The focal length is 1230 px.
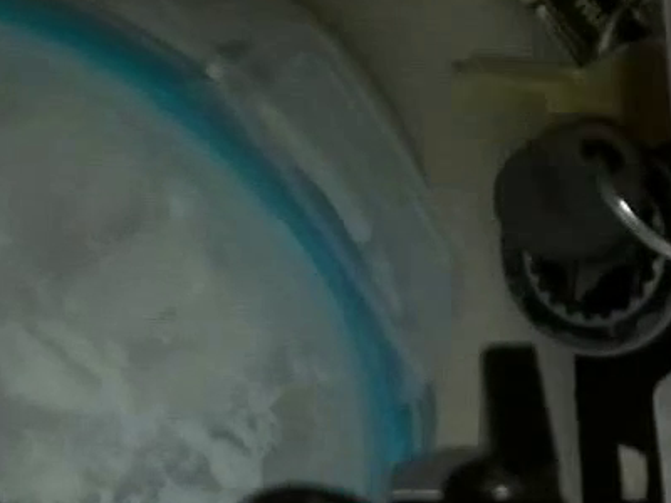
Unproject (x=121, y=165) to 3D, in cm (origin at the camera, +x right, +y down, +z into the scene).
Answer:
(-3.6, -1.4, 21.1)

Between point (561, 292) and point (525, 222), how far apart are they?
0.87 inches

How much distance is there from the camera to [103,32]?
19.3cm

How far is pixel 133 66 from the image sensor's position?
192 mm

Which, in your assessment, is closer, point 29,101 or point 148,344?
point 29,101

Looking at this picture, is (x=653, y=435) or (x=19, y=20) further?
(x=653, y=435)

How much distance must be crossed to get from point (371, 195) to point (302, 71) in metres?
0.03

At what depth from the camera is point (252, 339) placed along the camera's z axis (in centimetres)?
22.1

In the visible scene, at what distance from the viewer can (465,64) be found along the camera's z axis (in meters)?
0.25

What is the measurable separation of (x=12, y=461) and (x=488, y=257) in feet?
0.35

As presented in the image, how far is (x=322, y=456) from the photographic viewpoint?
0.736ft

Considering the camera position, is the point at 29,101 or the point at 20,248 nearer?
the point at 29,101

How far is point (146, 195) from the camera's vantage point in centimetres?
21.3

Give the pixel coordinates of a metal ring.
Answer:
(638, 225)

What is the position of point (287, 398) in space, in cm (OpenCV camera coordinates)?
(-0.8, 2.7, 22.3)

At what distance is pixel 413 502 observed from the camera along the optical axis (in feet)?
0.42

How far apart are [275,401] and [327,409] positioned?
0.01 m

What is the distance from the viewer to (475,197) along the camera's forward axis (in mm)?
262
